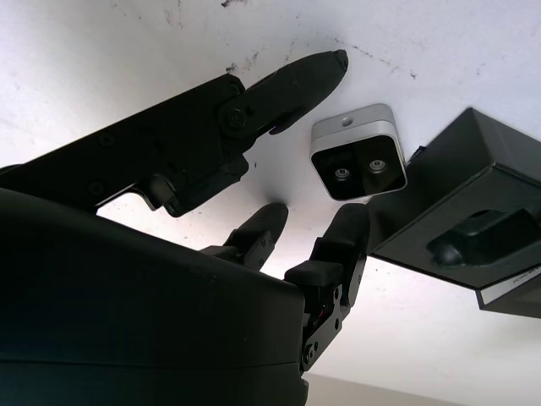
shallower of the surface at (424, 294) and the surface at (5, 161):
the surface at (5, 161)
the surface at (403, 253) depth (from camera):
193 mm
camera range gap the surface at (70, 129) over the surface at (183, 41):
55 mm
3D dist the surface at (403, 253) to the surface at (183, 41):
160 mm
